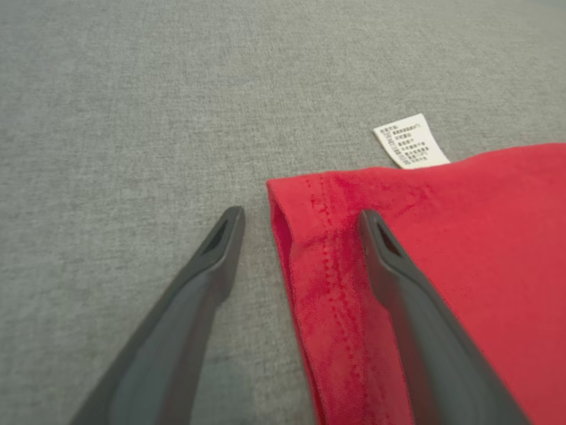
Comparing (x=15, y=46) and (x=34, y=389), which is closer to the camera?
(x=34, y=389)

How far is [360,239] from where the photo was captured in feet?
0.312

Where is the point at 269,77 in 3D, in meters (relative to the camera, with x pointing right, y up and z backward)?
(-0.006, 0.064, -0.132)

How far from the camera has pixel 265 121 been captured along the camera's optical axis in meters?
0.119

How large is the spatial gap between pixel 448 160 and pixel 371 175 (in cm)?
4.3

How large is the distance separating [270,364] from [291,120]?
0.092 meters

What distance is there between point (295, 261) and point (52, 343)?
2.77 inches

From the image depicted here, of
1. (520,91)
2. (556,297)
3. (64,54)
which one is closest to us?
(556,297)

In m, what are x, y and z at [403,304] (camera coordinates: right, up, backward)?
(0.029, -0.022, -0.069)

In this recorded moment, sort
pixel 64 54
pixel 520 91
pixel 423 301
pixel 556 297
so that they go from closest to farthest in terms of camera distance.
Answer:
pixel 423 301 → pixel 556 297 → pixel 64 54 → pixel 520 91

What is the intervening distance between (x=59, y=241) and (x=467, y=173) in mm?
148

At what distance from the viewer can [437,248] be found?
99 millimetres

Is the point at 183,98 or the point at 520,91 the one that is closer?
the point at 183,98

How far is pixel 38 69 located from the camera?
0.392 ft

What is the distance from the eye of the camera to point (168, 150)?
0.107 metres

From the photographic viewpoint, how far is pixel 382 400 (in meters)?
0.078

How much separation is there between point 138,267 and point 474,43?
22.6 centimetres

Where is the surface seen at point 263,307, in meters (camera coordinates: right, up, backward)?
(-0.006, -0.029, -0.087)

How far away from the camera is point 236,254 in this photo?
88mm

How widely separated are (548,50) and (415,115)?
156 millimetres

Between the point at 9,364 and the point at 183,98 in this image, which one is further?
the point at 183,98

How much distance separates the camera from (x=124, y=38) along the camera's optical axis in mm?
134

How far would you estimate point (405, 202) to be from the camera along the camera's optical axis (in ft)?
0.342
